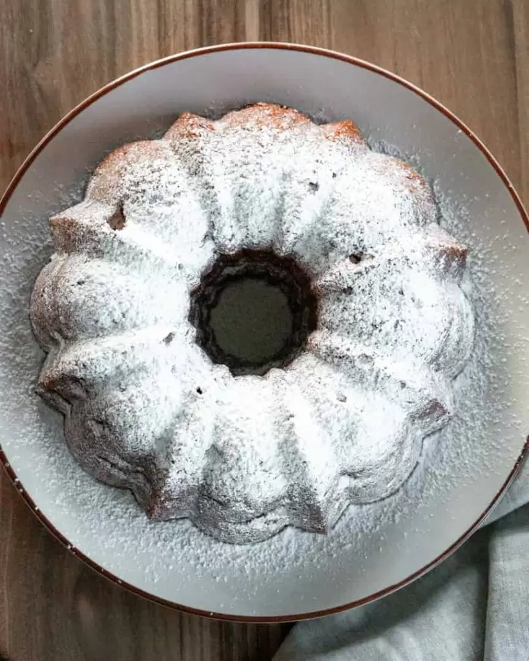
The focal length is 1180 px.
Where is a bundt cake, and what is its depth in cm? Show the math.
Pixel: (216, 305)
Endpoints: (40, 384), (464, 258)
Apparent span = sqrt((464 - 40)**2 + (384 - 258)**2) = 442 px
True span ~ 24.5 cm
Distance from the camera = focal length * true span / apparent span = 1180 * 24.5 / 442 = 65.4 cm
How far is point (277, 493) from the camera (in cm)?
65.9
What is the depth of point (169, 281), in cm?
64.9
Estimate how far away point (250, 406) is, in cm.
64.7
